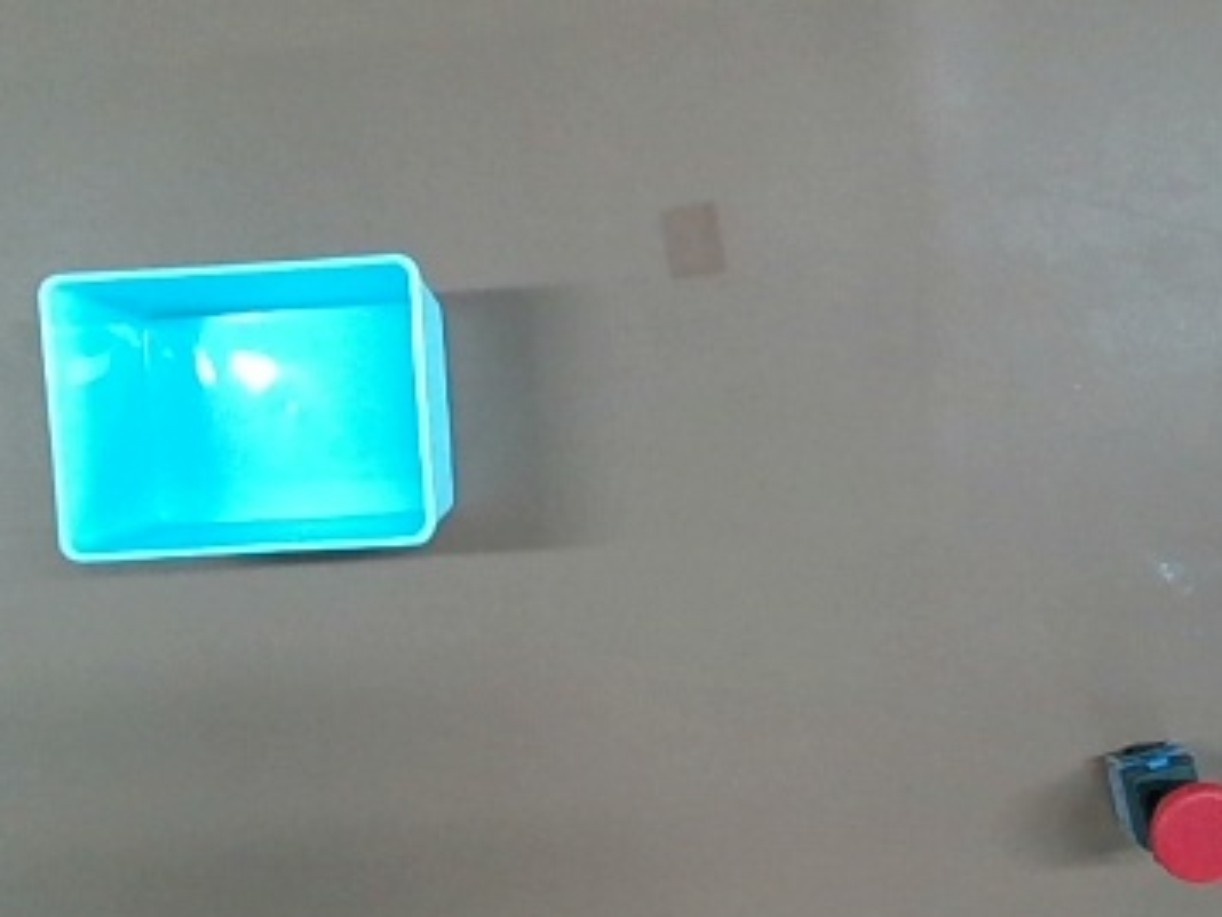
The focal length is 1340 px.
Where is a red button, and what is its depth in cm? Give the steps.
Pixel: (1203, 822)
Endpoints: (1203, 784), (1203, 880)
Apparent size = 880 - 784 = 96 px
True size ~ 3.6 cm
Depth = focal length * true size / apparent size = 1340 * 3.6 / 96 = 50.2 cm
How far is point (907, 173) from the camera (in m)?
0.557
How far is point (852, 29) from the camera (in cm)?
55.3
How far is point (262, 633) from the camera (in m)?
0.575
